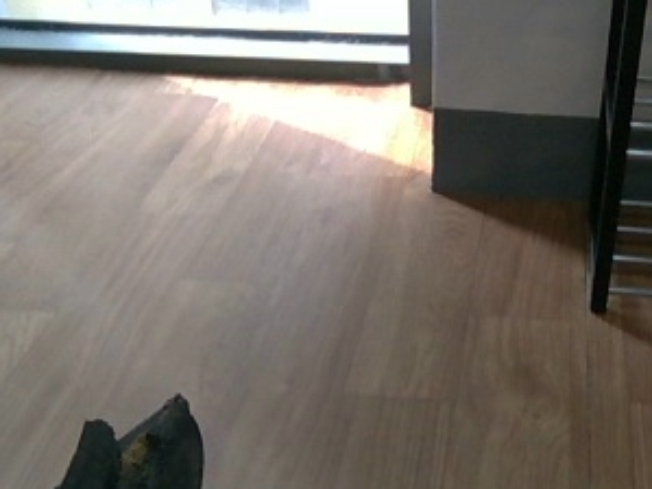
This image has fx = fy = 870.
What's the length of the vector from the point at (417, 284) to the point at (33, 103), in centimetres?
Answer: about 84.1 centimeters
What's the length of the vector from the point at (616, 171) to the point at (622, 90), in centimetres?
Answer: about 8.8 centimeters
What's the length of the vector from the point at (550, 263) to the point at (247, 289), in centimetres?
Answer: about 34.0 centimeters
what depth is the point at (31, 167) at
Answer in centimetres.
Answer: about 130.8 centimeters
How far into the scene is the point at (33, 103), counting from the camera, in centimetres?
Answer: about 151.0 centimeters
